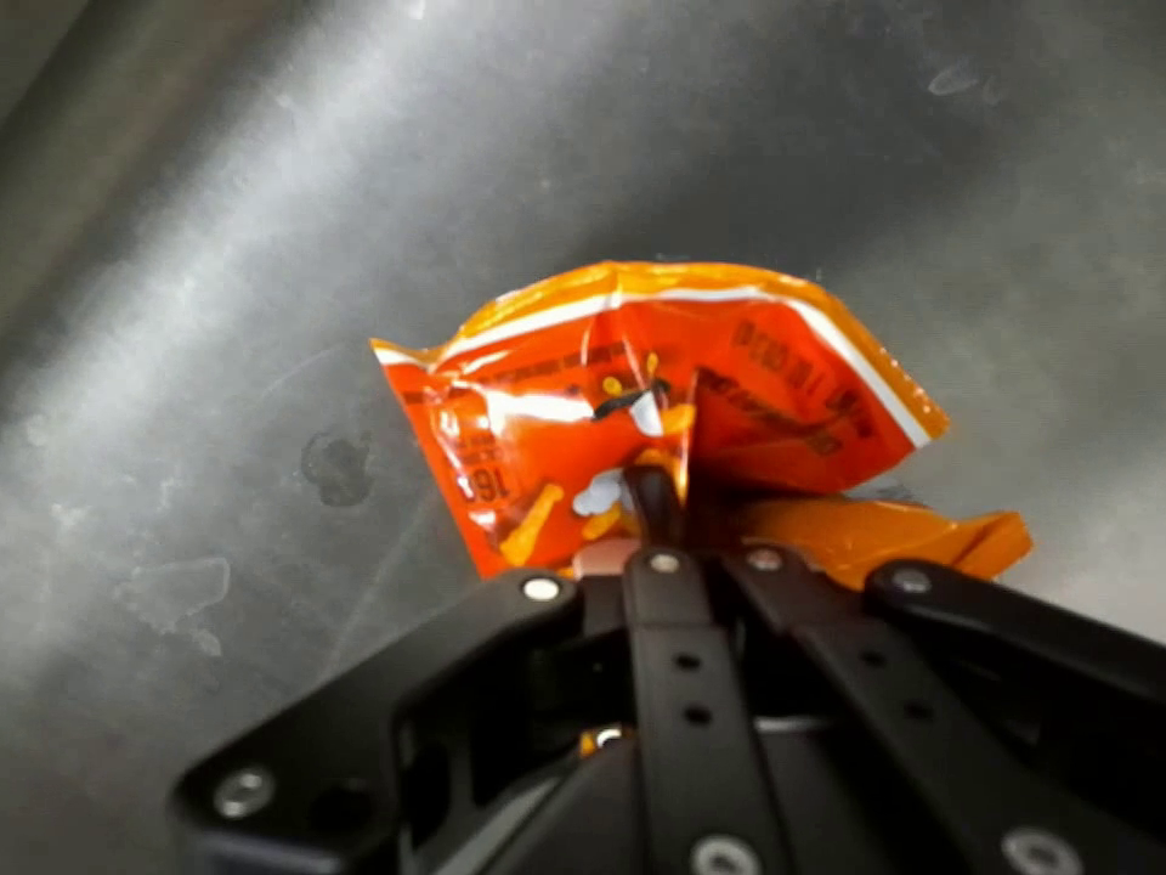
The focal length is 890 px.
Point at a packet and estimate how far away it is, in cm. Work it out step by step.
Pixel: (627, 362)
Opposite edges: (427, 458), (869, 335)
Span in pixels = √((869 − 427)² + (458 − 335)²) = 459 px
True span ≈ 8.1 cm
Depth = focal length × true span / span in pixels = 890 × 8.1 / 459 = 15.7 cm
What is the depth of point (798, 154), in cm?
23.3
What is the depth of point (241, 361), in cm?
24.9
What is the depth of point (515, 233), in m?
0.24
